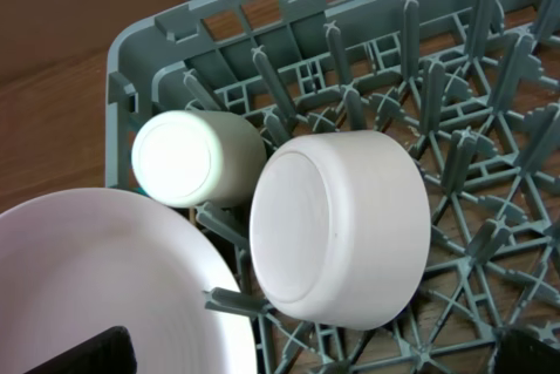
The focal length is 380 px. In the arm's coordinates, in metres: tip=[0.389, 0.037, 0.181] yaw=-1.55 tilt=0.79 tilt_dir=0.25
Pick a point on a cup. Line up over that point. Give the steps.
Cup: pixel (341, 224)
Going straight down, the gripper lands at: (370, 344)
Offset right in the image ~ -0.004 m
Offset up in the image ~ 0.056 m
Image right, in the arm's axes = (cos(yaw), sin(yaw)) = (cos(-1.55), sin(-1.55)) = (0.021, -1.000)
Image up, in the arm's axes = (-sin(yaw), cos(yaw)) = (1.000, 0.021)
Move = offset right * image right + offset up * image up = -0.004 * (0.021, -1.000) + 0.056 * (1.000, 0.021) = (0.056, 0.005) m
Target = tip + move = (0.389, 0.037) + (0.056, 0.005) = (0.445, 0.042) m
Distance to move = sqrt(0.056**2 + 0.005**2) = 0.056 m
Lined up before the move (within 0.02 m)? 0.056 >= 0.02, so no
